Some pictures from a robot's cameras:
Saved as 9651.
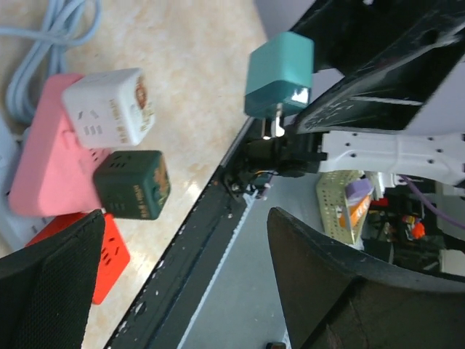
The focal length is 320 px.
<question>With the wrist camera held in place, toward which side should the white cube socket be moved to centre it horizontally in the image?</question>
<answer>right</answer>
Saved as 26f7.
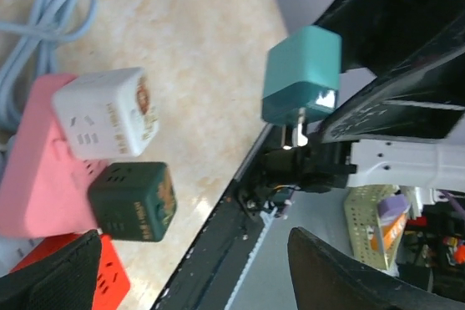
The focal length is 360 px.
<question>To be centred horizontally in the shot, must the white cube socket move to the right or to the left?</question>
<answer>right</answer>
